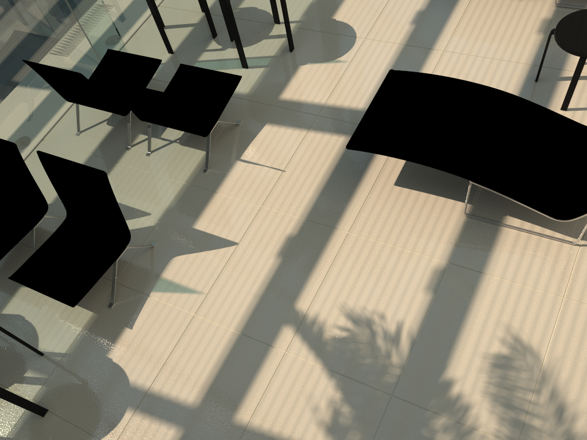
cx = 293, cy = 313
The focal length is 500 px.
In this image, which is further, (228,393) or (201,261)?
(201,261)

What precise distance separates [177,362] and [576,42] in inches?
155

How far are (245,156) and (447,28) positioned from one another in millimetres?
2429

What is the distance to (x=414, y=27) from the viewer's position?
5057 mm

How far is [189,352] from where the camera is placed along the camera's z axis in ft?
12.5

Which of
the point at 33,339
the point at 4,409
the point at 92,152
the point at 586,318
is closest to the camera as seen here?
the point at 586,318

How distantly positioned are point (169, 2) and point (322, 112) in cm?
284

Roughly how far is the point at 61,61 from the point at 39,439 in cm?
383

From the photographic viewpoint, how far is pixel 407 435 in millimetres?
3249

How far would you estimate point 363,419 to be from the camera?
11.0 feet

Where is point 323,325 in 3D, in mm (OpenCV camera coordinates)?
(219, 95, 3709)

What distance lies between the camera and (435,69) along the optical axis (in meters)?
4.73

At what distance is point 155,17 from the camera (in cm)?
517

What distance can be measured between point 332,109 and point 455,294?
224cm

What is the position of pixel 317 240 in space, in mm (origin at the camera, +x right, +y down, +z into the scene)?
(198, -591, 4065)

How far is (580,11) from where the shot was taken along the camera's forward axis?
13.2ft

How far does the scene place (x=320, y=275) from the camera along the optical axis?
154 inches

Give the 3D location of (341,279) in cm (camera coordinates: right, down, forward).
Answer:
(37, -26, 386)

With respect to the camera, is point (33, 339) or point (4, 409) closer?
point (4, 409)

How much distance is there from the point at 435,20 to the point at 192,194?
120 inches

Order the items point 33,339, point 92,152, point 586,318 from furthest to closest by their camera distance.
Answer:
point 92,152, point 33,339, point 586,318

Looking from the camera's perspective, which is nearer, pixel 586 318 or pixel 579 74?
pixel 586 318

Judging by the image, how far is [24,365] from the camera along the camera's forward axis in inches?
157
